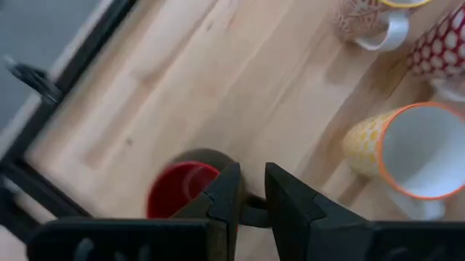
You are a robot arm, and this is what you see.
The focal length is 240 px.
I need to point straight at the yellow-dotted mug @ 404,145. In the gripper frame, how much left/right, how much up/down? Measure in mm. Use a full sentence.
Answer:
To center the yellow-dotted mug @ 404,145 on the tool axis, the gripper moves 196 mm to the right and 56 mm down.
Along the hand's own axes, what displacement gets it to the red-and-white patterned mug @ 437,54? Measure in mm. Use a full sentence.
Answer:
Your fingertips get to the red-and-white patterned mug @ 437,54 if you move the hand 210 mm to the right, 50 mm up and 172 mm forward.
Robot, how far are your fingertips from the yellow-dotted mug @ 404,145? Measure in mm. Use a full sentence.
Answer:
The gap between the jaw tips and the yellow-dotted mug @ 404,145 is about 263 mm.
